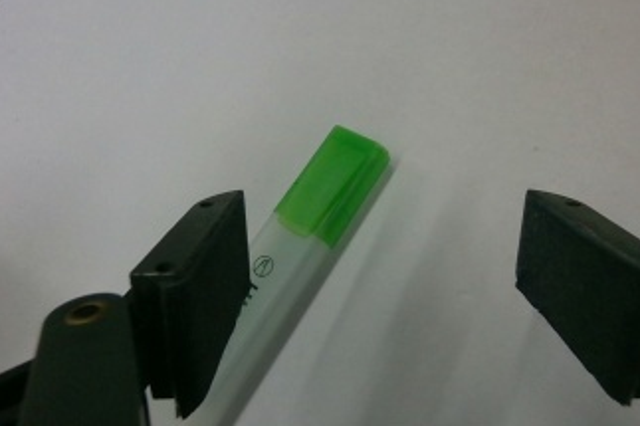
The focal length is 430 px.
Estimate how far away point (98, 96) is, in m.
0.22
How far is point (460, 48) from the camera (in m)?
0.18
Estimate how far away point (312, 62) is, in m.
0.19
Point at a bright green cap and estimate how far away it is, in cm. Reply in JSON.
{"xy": [323, 199], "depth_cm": 14.6}
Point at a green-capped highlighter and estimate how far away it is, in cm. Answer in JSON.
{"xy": [298, 238], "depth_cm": 14.2}
